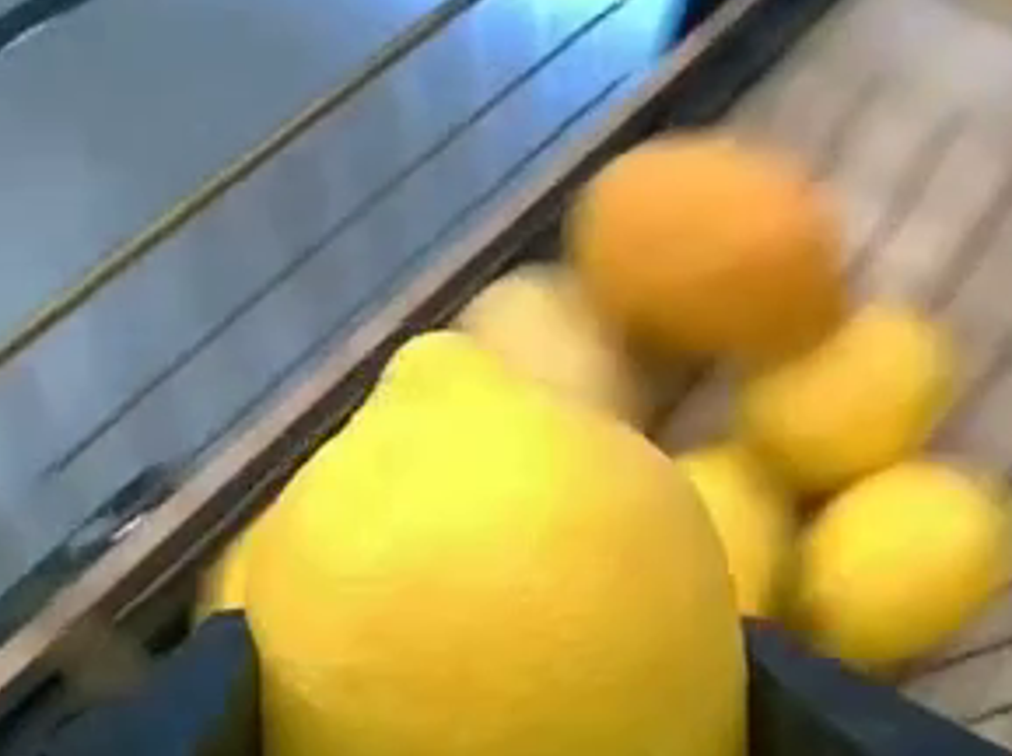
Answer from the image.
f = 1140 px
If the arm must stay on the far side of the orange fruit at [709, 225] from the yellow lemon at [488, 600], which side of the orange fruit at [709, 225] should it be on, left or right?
right
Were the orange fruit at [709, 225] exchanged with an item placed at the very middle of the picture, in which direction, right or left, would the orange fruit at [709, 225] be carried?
left
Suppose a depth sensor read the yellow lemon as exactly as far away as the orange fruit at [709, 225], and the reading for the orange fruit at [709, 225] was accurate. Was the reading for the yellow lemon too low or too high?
too high
